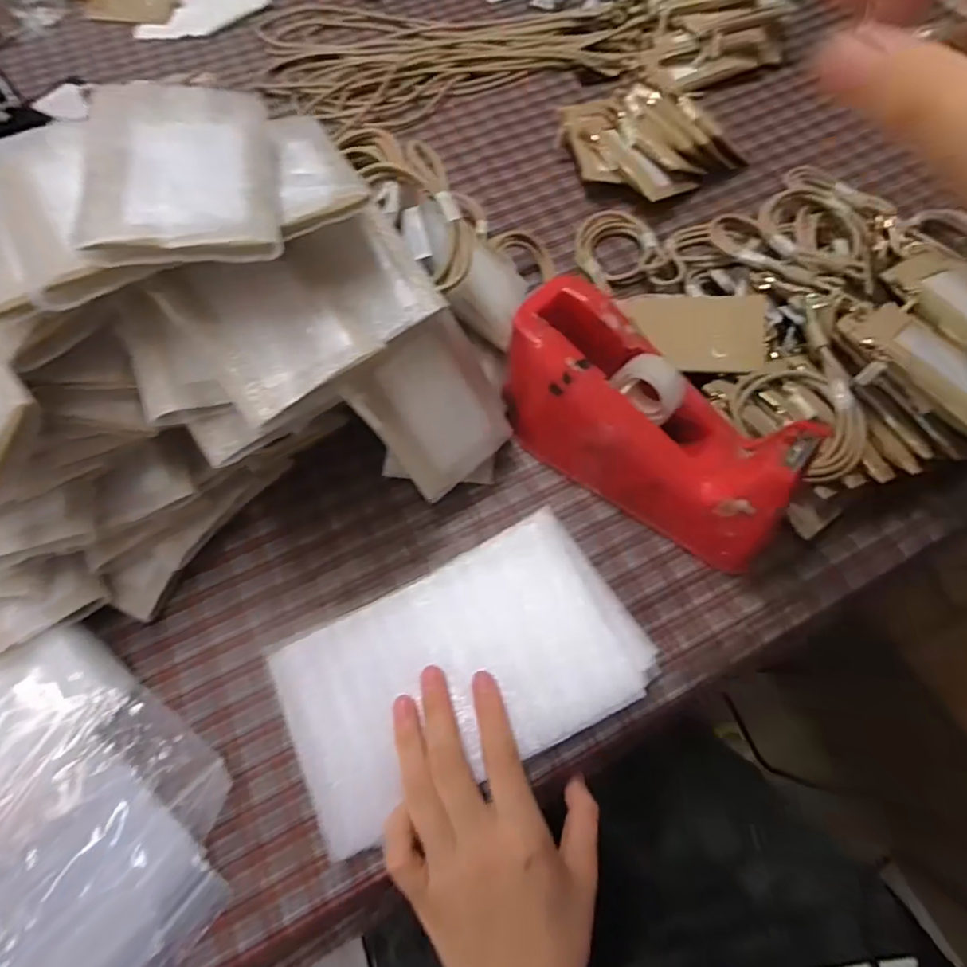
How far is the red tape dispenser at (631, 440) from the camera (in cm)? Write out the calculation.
Edges: (511, 339), (786, 506)
True span: about 21.0 cm
Span in the image = sqrt((786 - 511)^2 + (506 - 339)^2) = 322 px
Focal length: about 570 px
Distance from the camera = focal length * true span / span in the image = 570 * 21.0 / 322 = 37.2 cm
